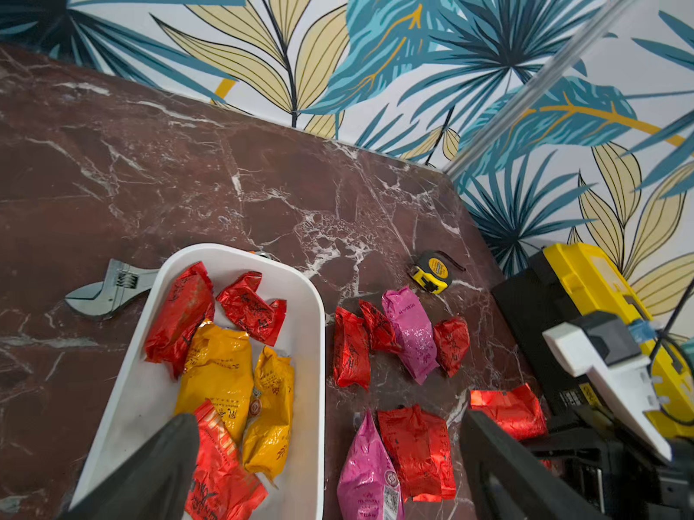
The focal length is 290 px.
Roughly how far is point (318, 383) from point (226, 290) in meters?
0.125

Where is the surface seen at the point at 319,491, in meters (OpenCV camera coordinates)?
(-0.023, 0.172, 0.230)

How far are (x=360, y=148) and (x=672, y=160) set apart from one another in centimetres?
59.6

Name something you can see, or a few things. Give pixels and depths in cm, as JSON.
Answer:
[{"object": "storage box", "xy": [321, 342], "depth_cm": 29.5}]

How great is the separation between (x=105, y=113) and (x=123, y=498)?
46.0 cm

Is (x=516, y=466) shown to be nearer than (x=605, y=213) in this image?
Yes

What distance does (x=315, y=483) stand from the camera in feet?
0.771

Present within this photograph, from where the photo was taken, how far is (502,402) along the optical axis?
26.5cm

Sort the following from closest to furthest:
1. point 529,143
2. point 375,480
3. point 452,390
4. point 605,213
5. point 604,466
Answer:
point 604,466 < point 375,480 < point 452,390 < point 605,213 < point 529,143

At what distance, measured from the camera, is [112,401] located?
184mm

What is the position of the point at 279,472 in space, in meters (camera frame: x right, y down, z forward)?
(-0.062, 0.180, 0.261)

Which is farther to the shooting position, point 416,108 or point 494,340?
point 416,108

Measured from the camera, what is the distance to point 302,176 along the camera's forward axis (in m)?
0.514

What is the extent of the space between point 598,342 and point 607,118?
658mm

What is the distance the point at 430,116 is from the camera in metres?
0.729

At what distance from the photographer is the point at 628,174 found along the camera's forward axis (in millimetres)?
630

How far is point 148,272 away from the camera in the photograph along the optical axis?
28.7 cm

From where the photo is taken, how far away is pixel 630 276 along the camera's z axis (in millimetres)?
627
